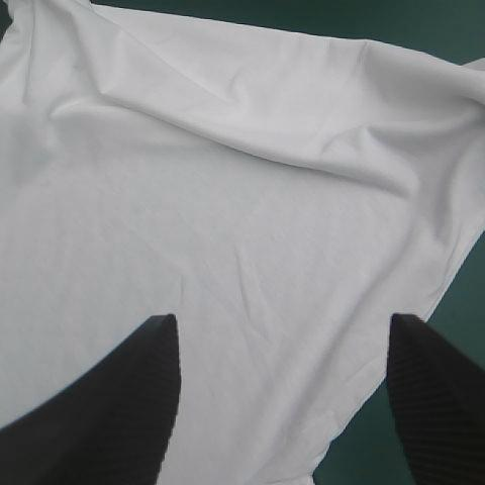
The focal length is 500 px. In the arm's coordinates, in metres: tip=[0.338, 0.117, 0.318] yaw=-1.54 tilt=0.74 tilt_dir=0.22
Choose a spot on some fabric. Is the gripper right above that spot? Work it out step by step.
Fabric: at (278, 189)
Spot straight below the gripper: (330, 387)
Offset right in the picture: about -0.036 m
Offset up in the picture: about 0.144 m
Picture right, in the arm's axes = (cos(yaw), sin(yaw)) = (cos(-1.54), sin(-1.54)) = (0.031, -1.000)
Picture up, in the arm's axes = (-sin(yaw), cos(yaw)) = (1.000, 0.031)
Move = offset right * picture right + offset up * picture up = -0.036 * (0.031, -1.000) + 0.144 * (1.000, 0.031) = (0.143, 0.040) m
Goal = tip + move = (0.338, 0.117) + (0.143, 0.040) = (0.481, 0.157) m
Distance to move = sqrt(0.143^2 + 0.040^2) = 0.148 m
Lined up (within 0.02 m)? 0.148 >= 0.02, so no
